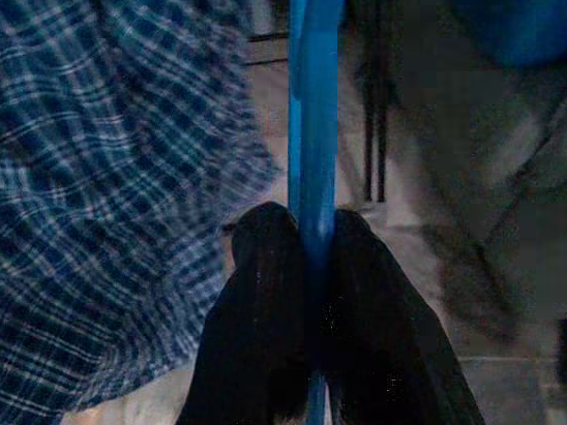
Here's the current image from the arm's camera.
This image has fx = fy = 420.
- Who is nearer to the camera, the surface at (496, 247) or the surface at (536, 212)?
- the surface at (536, 212)
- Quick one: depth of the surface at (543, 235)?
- 62.7 cm
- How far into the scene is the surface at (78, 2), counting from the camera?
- 19.4 cm
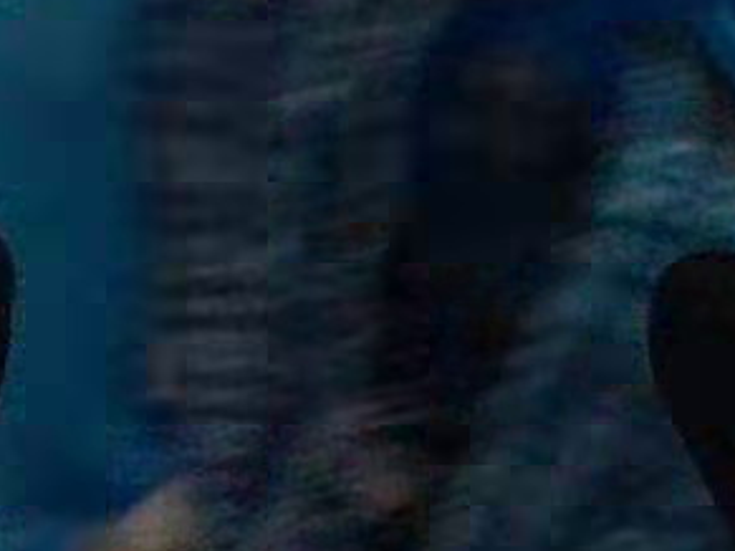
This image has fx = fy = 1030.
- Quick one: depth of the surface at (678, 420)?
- 10.1 cm
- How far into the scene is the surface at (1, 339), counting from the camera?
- 9.8 cm
